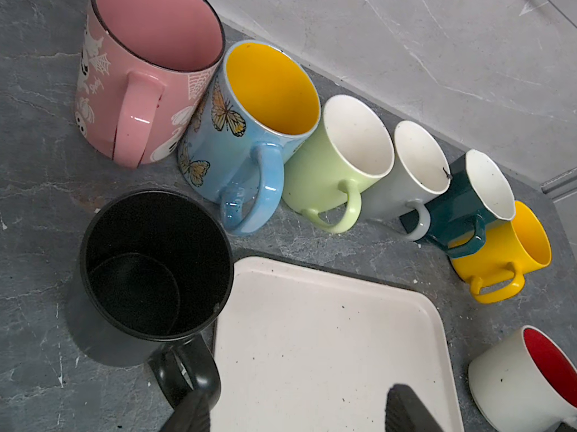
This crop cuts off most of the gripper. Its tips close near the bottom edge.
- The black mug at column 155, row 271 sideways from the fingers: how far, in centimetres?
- Left by 10.8cm.
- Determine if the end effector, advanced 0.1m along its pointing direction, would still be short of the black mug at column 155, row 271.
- Yep.
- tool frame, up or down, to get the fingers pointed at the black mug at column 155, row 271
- Down.
